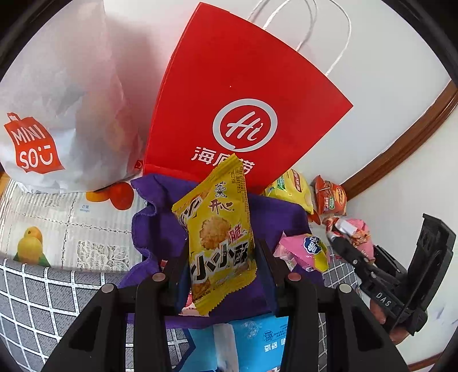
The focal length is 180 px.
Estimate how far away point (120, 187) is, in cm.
24.9
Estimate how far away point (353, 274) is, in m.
0.422
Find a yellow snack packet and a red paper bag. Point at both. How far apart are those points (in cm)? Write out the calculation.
Yellow snack packet: at (213, 213), depth ~ 9.7 cm
Red paper bag: at (236, 91), depth ~ 16.4 cm
Difference across the image ~ 12.5 cm
Depth difference = 16.4 - 9.7 = 6.7 cm
Straight-line distance = sqrt(difference across the image**2 + depth difference**2) = sqrt(12.5**2 + 6.7**2) = 14.2 cm
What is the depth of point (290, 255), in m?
0.303
